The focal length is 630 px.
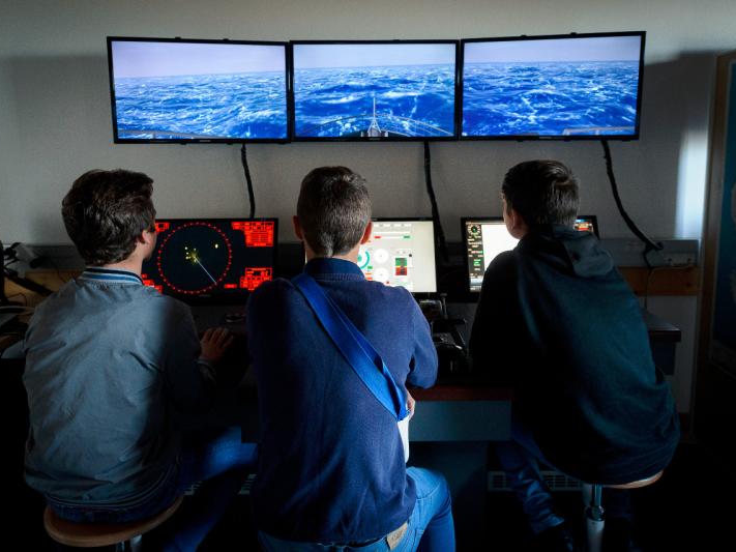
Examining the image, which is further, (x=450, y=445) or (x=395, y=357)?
(x=450, y=445)

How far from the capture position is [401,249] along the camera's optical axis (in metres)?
2.39

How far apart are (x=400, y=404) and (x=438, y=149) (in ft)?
5.35

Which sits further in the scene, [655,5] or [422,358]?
[655,5]

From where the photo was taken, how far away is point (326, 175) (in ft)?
4.24

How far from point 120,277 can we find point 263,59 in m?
1.27

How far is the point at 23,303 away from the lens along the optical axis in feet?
8.50

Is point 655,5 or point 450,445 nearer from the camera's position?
point 450,445

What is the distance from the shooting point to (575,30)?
254 cm

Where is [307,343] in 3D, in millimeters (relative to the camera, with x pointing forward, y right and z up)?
(1144, -110, -123)

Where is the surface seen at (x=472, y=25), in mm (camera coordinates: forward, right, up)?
(2515, 416, 999)

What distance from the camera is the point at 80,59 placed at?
2.51 meters

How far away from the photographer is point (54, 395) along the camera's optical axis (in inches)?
51.3

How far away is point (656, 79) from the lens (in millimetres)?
2581

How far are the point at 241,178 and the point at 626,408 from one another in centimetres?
176

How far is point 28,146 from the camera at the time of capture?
258 cm

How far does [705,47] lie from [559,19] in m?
0.61

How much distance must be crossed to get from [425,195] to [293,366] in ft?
5.34

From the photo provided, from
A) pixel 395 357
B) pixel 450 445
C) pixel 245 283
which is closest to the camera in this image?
pixel 395 357

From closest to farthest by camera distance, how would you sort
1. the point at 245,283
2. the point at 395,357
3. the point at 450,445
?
1. the point at 395,357
2. the point at 450,445
3. the point at 245,283

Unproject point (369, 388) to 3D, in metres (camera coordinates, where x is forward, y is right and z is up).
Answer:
(1.15, 0.00, -0.21)

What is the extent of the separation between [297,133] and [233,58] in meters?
0.35

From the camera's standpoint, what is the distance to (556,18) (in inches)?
99.6
